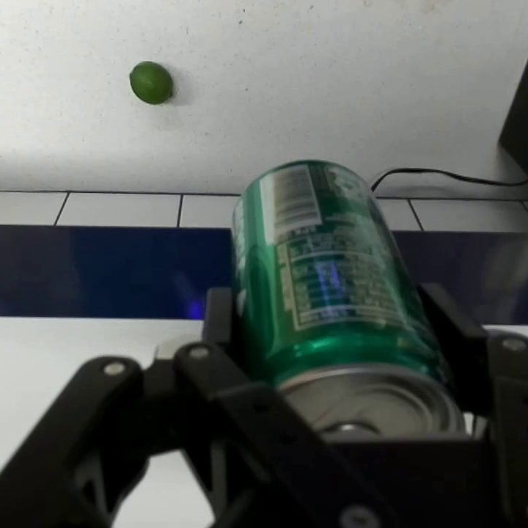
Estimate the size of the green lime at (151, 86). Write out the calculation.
Actual size ≈ 5.9 cm
Edges: (151, 61), (151, 103)
Size in pixels = 103 - 61 = 42 px
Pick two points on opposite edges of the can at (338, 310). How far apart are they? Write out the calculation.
Actual size ≈ 4.9 cm
Edges: (246, 348), (410, 281)
Size in pixels = √((410 - 246)² + (348 - 281)²) = 177 px
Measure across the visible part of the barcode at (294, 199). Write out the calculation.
Actual size ≈ 1.4 cm
Edges: (272, 205), (315, 195)
Size in pixels = √((315 - 272)² + (205 - 195)²) = 44 px
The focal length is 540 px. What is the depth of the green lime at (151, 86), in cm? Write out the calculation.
Distance from the camera = focal length × actual size / size in pixels = 540 × 5.9 / 42 = 75.9 cm
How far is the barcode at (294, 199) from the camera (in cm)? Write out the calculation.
Distance from the camera = focal length × actual size / size in pixels = 540 × 1.4 / 44 = 17.2 cm
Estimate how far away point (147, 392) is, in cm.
11.6
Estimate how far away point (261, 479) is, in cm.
8.1
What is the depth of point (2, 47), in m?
0.800
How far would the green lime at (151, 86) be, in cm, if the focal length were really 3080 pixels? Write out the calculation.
Distance from the camera = focal length × actual size / size in pixels = 3080 × 5.9 / 42 = 432.7 cm
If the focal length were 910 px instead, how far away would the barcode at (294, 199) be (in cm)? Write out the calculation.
Distance from the camera = focal length × actual size / size in pixels = 910 × 1.4 / 44 = 29.0 cm
